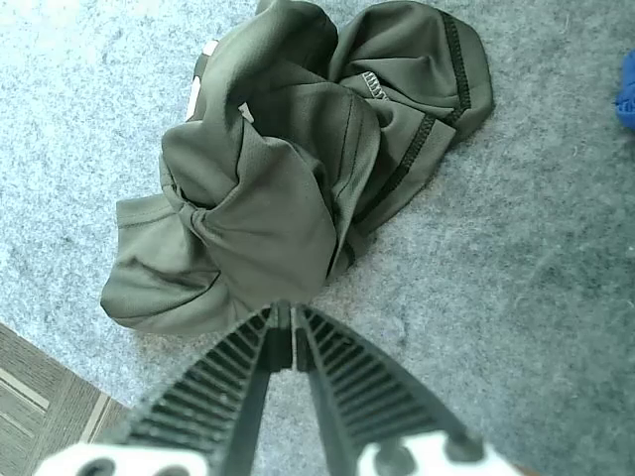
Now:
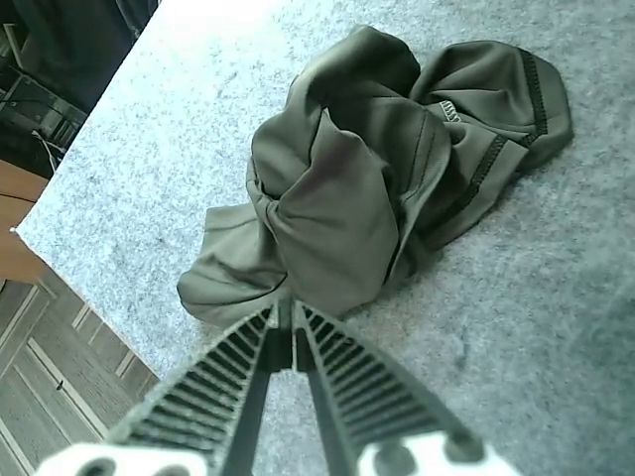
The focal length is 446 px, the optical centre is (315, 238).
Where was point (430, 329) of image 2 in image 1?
[371, 312]
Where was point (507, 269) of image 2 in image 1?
[439, 247]
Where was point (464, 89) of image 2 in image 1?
[386, 58]
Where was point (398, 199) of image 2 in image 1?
[330, 192]
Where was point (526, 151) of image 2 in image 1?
[453, 131]
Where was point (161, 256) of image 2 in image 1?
[71, 257]
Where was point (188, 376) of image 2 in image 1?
on the gripper
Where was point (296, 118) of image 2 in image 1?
[216, 132]
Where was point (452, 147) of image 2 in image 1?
[381, 131]
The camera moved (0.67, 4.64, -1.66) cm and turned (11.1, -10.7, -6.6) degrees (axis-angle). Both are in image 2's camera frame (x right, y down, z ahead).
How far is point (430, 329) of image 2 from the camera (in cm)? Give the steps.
In image 1: (371, 312)
Lens distortion: small
Corrected for the turn = (371, 312) rotated by (-11.1, 10.7, 6.6) degrees = (449, 422)
Parallax in y = 422 - 329 = 93 px
Pixels from centre = 422 - 238 = 184 px
Depth = (focal length × move down - pixels from centre × move ahead) / parallax = (446 × 4.64 - 184 × (-1.66)) / 93 = (2069.44 - (-305.44)) / 93 = 2374.88 / 93 = 25.5 cm
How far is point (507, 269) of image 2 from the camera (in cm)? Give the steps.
In image 1: (439, 247)
Lens distortion: small
Corrected for the turn = (439, 247) rotated by (-11.1, 10.7, 6.6) degrees = (532, 360)
Parallax in y = 360 - 269 = 91 px
Pixels from centre = 360 - 238 = 122 px
Depth = (focal length × move down - pixels from centre × move ahead) / parallax = (446 × 4.64 - 122 × (-1.66)) / 91 = (2069.44 - (-202.52)) / 91 = 2271.96 / 91 = 25.0 cm
